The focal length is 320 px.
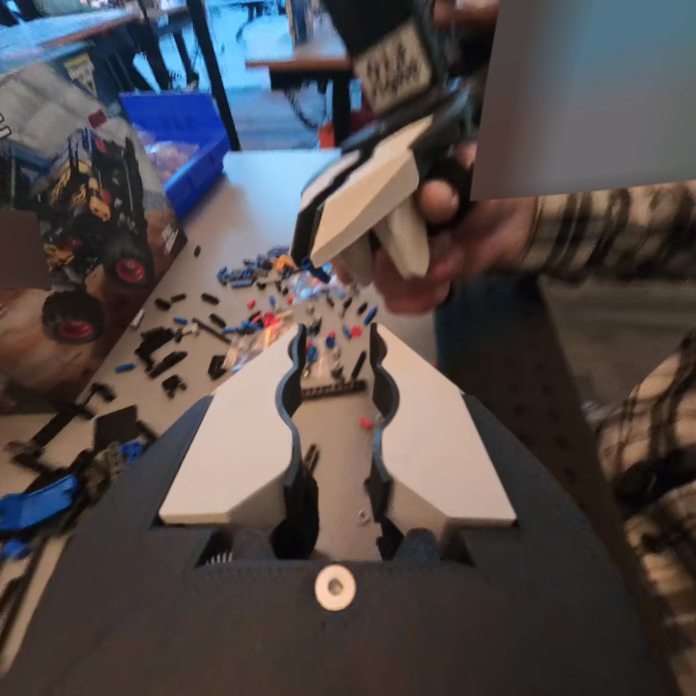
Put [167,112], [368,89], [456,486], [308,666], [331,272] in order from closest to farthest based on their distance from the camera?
[308,666]
[456,486]
[368,89]
[331,272]
[167,112]

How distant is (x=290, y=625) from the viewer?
1.69 inches

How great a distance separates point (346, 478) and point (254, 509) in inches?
6.85

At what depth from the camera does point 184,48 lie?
3.065 metres

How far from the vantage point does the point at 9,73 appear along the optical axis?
0.740 ft

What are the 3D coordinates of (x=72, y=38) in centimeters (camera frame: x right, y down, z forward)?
(-144.1, -160.1, 173.4)

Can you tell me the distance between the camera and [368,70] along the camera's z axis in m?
0.206

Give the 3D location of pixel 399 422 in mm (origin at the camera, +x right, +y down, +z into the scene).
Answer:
(13, 20, 83)

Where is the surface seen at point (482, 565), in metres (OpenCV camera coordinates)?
(0.023, 0.037, 0.054)

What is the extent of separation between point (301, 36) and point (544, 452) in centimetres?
185.6

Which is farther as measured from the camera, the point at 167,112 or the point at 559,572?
the point at 167,112

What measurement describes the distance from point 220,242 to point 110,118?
152 mm

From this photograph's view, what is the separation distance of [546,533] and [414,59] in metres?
0.242

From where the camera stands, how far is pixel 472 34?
1337 mm

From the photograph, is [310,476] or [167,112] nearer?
[310,476]

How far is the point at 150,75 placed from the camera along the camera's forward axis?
9.377ft

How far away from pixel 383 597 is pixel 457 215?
0.581 feet

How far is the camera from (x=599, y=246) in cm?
26.2

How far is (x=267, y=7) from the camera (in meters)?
4.440

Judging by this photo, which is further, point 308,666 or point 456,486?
point 456,486

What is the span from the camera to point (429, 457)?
7.4 centimetres

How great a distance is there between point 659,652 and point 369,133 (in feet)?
1.002

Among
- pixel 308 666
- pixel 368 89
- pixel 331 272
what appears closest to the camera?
pixel 308 666
